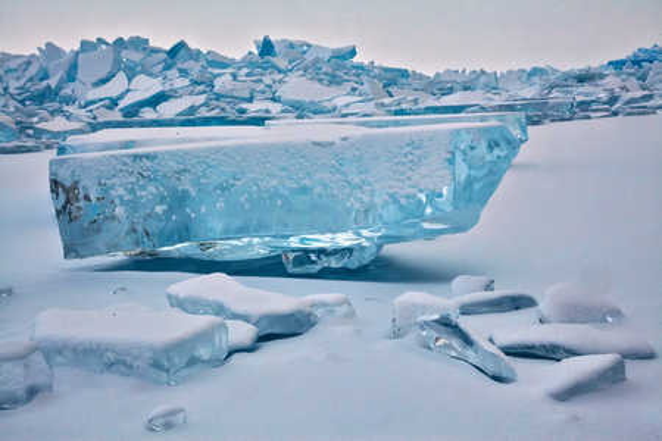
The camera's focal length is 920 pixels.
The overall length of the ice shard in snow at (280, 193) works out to one hundred ninety-seven centimetres.
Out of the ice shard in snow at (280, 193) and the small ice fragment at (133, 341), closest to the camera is the small ice fragment.
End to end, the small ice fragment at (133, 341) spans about sixty centimetres.
